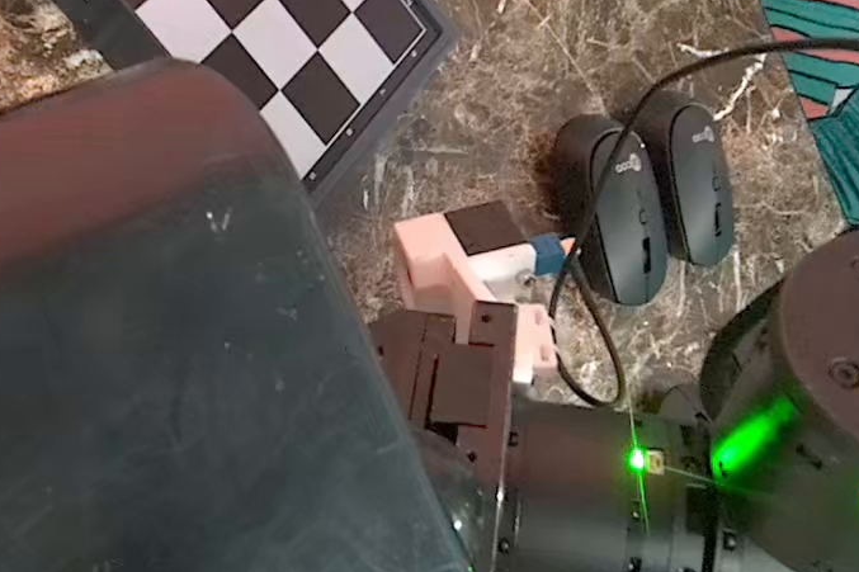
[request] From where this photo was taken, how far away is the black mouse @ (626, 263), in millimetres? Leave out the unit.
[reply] 434
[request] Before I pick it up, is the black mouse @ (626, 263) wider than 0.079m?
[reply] no
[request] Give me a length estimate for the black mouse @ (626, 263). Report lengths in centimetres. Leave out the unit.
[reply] 9.5
